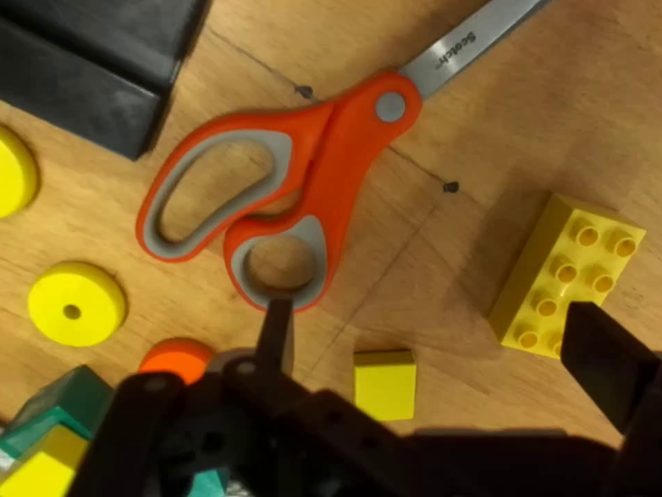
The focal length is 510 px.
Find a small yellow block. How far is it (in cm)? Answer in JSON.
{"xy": [384, 368], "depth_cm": 22.7}
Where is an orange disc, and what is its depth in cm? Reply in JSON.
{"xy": [178, 356], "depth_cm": 22.0}
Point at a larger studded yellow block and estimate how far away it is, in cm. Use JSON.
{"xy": [583, 242], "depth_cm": 19.2}
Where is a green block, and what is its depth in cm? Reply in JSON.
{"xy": [72, 401], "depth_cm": 21.5}
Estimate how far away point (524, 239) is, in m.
0.21
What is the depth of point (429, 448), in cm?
8.7
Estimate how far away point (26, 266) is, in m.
0.21
